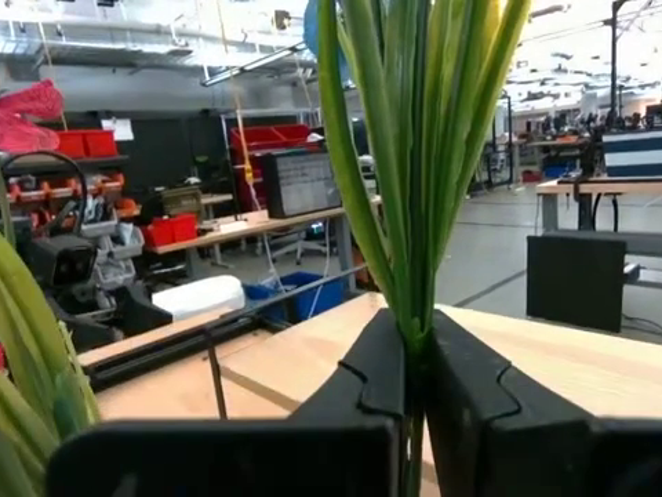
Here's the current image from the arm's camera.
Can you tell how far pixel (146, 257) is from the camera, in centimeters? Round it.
228
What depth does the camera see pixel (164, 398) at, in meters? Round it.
0.63
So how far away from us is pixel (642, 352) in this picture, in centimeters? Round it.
29
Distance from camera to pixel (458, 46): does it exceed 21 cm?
No.
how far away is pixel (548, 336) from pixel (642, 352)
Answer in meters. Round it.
0.06
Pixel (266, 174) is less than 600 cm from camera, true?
Yes.
